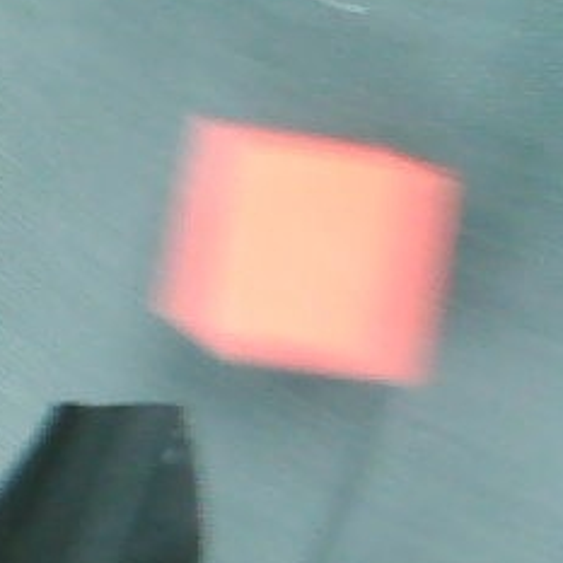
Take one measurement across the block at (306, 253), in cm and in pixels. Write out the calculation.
Actual size ~ 5.3 cm
Edges: (167, 229), (447, 278)
Size in the image = sqrt((447 - 167)**2 + (278 - 229)**2) = 284 px
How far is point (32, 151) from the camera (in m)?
0.223
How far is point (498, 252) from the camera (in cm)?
22.2
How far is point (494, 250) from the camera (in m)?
0.222
